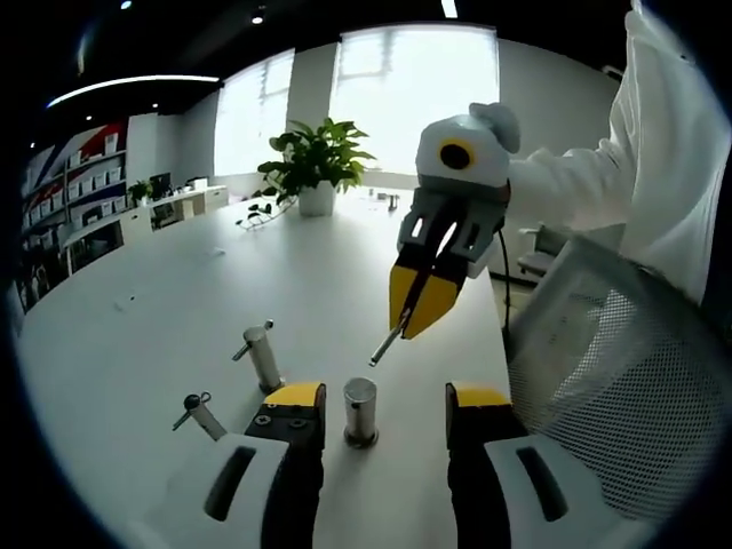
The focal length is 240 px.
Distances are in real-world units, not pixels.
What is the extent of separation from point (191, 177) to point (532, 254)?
533.1 cm

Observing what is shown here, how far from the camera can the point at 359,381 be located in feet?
0.453

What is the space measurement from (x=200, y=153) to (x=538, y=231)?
5.044 metres

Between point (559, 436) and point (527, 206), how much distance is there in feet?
0.779

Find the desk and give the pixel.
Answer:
[159, 291]

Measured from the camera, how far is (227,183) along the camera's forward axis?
119.93 inches

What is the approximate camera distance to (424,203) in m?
0.198

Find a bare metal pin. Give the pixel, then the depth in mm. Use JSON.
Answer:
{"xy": [360, 411], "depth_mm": 130}

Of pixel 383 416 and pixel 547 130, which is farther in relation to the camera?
pixel 547 130

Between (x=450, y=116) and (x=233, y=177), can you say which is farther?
(x=233, y=177)

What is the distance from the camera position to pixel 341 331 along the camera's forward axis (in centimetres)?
28.1

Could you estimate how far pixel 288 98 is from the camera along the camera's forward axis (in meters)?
2.211

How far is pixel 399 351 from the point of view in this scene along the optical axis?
25.7 centimetres

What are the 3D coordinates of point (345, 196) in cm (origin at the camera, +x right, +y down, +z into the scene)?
(-19.9, -46.6, 128.9)

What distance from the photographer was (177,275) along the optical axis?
0.361 m

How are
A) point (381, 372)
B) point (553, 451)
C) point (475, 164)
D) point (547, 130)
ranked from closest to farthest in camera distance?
point (553, 451), point (475, 164), point (381, 372), point (547, 130)

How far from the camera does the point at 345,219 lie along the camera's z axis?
2.604 feet

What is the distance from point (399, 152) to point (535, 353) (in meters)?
2.421

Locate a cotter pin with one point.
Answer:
[384,341]

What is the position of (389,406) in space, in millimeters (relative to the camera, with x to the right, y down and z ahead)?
(7, 110, 191)
